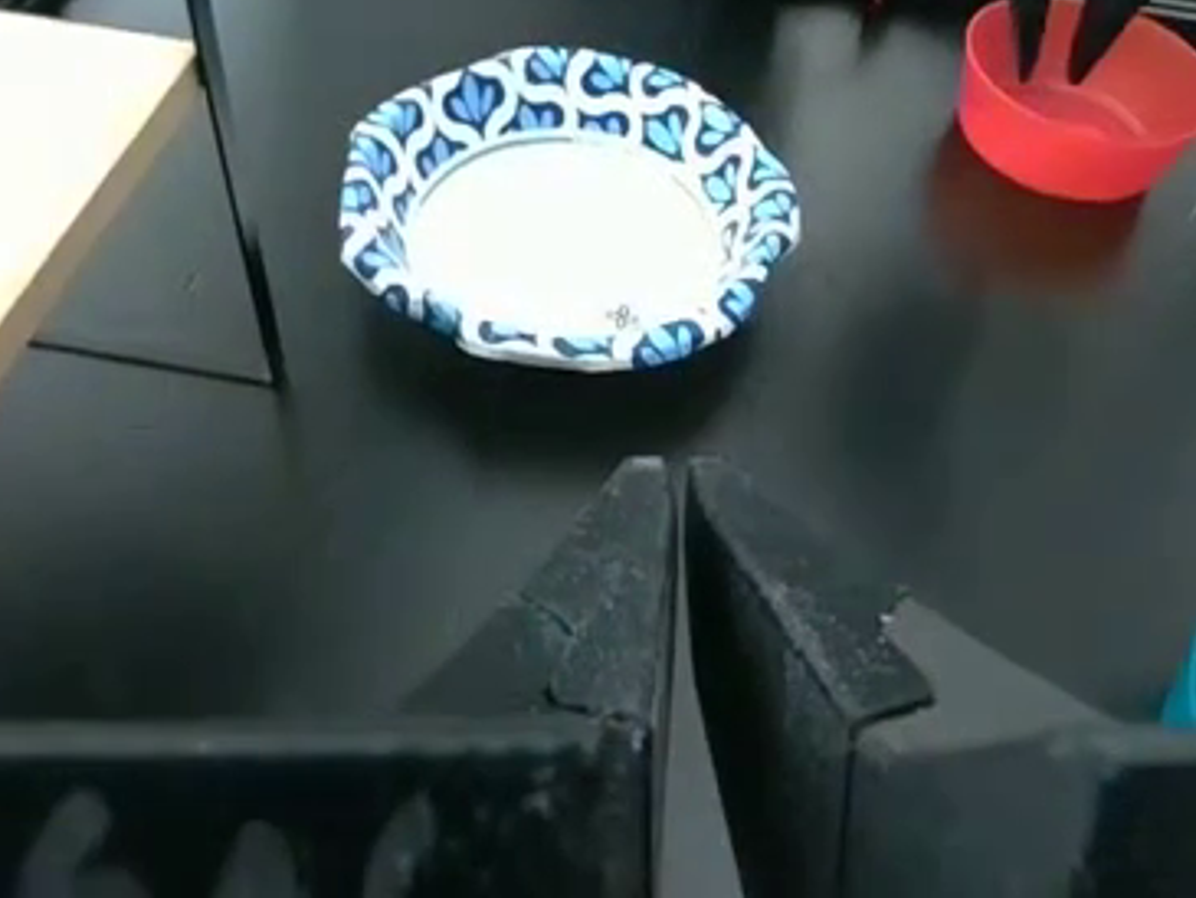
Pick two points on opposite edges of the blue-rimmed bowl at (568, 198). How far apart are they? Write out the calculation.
Physical size ≈ 18.3 cm
Edges: (341, 183), (797, 233)
Apparent size = sqrt((797 - 341)^2 + (233 - 183)^2) = 459 px
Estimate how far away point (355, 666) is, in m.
0.34
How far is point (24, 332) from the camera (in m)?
0.24
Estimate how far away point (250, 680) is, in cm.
33.4
